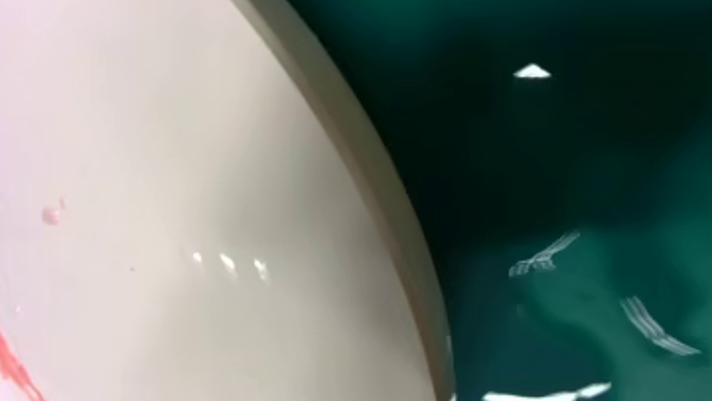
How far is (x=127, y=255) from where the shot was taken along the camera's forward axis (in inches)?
5.93

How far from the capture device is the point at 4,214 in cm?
16.2

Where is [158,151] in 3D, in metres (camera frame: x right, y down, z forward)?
(-0.040, -0.010, 0.139)

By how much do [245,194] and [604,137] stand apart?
7.1cm

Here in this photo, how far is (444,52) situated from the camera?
0.115 metres

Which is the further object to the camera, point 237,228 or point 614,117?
point 237,228

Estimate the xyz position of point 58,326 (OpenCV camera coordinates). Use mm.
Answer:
(-71, 31, 166)

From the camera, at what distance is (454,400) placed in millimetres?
133

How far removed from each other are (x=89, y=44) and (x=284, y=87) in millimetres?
44

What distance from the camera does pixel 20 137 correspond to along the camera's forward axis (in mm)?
152

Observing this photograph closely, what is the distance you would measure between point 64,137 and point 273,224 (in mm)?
51

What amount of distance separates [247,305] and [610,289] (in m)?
0.075

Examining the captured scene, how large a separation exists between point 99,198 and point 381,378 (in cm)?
7.3

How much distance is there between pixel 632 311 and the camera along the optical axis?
0.376 feet

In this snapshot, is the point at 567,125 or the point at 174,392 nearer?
the point at 567,125

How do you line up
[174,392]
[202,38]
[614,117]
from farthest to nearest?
[174,392] → [202,38] → [614,117]

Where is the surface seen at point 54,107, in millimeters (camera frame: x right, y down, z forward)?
(-63, -20, 146)

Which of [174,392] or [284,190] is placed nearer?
[284,190]

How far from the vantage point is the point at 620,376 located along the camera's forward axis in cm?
11.9

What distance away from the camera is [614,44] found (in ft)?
0.339

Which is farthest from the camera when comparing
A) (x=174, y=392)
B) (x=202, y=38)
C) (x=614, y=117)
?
(x=174, y=392)

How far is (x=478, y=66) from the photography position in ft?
0.373
